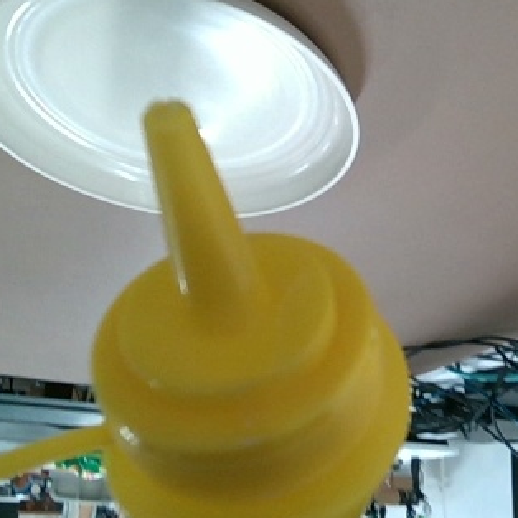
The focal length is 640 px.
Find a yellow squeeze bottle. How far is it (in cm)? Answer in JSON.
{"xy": [249, 372], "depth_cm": 8.3}
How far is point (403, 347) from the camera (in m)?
0.80
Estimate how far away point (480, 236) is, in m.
0.50
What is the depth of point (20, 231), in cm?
50.6
